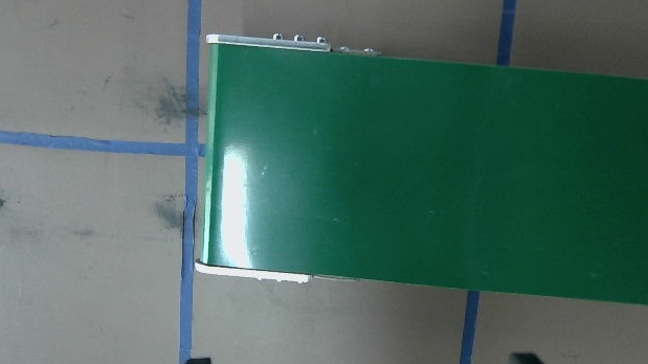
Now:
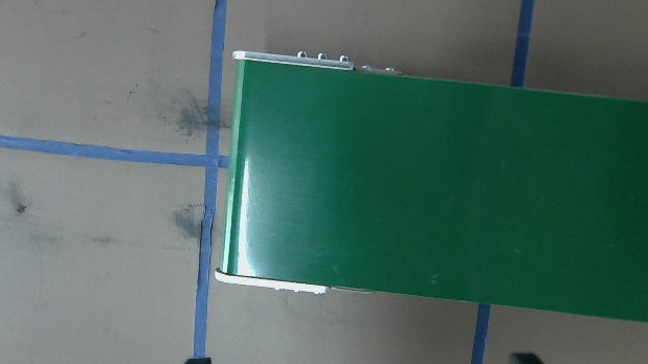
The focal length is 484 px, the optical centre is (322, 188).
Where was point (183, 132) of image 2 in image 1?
[162, 121]
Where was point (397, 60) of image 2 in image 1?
[379, 41]
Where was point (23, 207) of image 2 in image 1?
[2, 201]
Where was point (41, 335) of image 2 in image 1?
[25, 330]
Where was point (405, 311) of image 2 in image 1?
[393, 298]
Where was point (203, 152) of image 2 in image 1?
[183, 141]
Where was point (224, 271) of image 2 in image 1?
[205, 262]
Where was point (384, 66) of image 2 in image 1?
[363, 47]
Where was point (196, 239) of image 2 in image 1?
[178, 229]
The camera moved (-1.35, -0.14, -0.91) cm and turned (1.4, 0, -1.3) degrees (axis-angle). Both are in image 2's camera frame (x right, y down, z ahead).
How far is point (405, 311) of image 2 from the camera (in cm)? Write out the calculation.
Same point in image 1: (393, 298)
Lens distortion: small
Without the rotation = (393, 298) rotated by (-1.4, 0, 1.3) degrees = (391, 312)
Shift in x = 391 - 405 = -14 px
Pixels from centre = 391 - 322 = 69 px
Depth = (focal length × move right - pixels from centre × move ahead) / shift = (484 × (-1.35) - 69 × (-0.91)) / (-14) = (-653.4 - (-62.79)) / (-14) = -590.61 / (-14) = 42.2 cm
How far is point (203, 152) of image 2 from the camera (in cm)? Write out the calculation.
Same point in image 1: (183, 141)
Lens distortion: small
Without the rotation = (183, 141) rotated by (-1.4, 0, 1.3) degrees = (184, 150)
Shift in x = 184 - 203 = -19 px
Pixels from centre = 184 - 322 = -138 px
Depth = (focal length × move right - pixels from centre × move ahead) / shift = (484 × (-1.35) - (-138) × (-0.91)) / (-19) = (-653.4 - 125.58) / (-19) = -778.98 / (-19) = 41.0 cm
